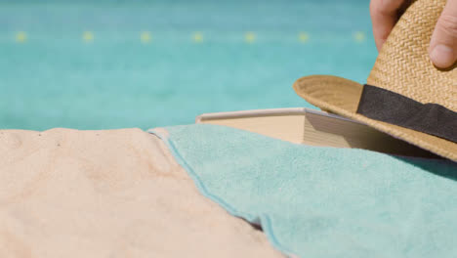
The span of the white book along its longest direction is 210 millimetres.
Judging by eye, the white book is 581 millimetres from the camera.
